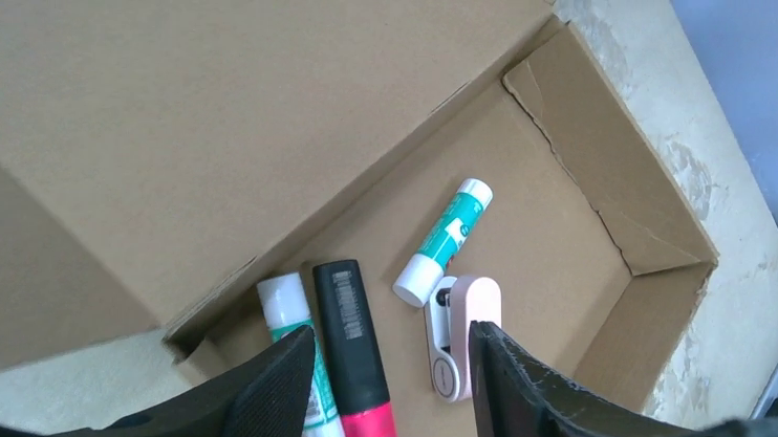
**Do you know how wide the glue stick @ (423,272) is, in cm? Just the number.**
1.8

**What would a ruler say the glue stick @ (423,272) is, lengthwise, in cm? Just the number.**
8.2

